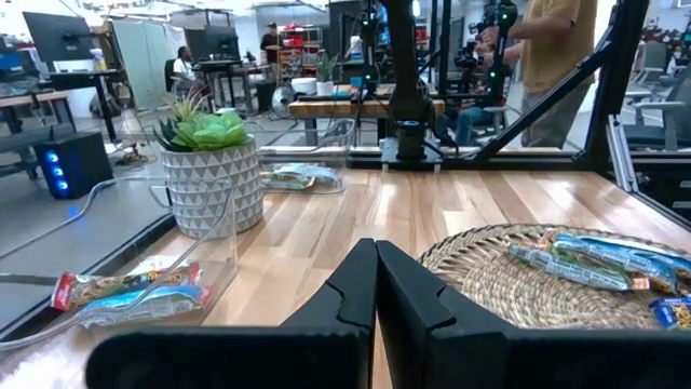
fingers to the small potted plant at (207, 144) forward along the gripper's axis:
35.2 cm
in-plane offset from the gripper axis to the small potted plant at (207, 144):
19.3 cm left, 3.4 cm down
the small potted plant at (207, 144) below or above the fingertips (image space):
above
